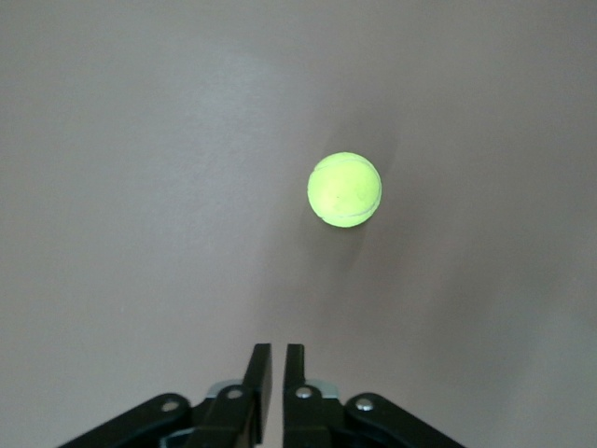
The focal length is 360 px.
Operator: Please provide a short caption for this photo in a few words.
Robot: Tennis ball on a plain grey surface
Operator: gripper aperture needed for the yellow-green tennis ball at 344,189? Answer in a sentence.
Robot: A grasp on the yellow-green tennis ball at 344,189 requires a jaw opening of about 6.4 cm.
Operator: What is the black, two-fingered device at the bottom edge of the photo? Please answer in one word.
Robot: Gripper
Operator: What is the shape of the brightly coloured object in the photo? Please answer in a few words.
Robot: Round, like a sphere
